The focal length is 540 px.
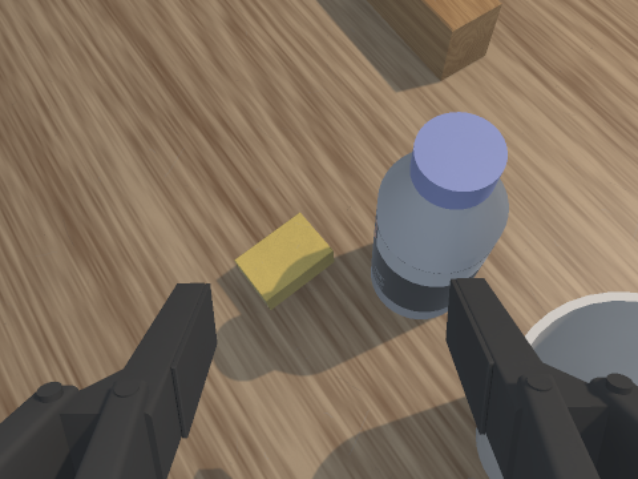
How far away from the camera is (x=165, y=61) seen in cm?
35.3

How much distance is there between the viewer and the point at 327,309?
28.3 centimetres

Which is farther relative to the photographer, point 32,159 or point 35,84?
point 35,84

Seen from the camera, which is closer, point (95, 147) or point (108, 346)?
point (108, 346)

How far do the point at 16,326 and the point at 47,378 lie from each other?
0.115 feet

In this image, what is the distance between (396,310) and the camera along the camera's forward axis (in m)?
0.276

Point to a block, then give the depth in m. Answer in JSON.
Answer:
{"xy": [285, 260], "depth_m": 0.276}

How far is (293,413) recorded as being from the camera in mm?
264

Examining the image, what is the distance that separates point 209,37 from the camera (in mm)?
359

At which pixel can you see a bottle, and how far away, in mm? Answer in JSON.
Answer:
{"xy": [439, 213], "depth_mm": 187}

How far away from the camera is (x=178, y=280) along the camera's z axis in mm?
294

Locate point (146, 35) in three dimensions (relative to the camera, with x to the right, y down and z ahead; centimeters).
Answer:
(-11.5, -13.6, 36.2)

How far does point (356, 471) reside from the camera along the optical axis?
0.253m

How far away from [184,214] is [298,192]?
66 millimetres

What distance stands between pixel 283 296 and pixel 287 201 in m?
0.058

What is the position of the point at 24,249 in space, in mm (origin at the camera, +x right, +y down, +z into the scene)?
(-166, 6, 307)

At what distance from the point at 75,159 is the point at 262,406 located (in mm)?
188

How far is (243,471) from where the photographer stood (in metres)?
0.255
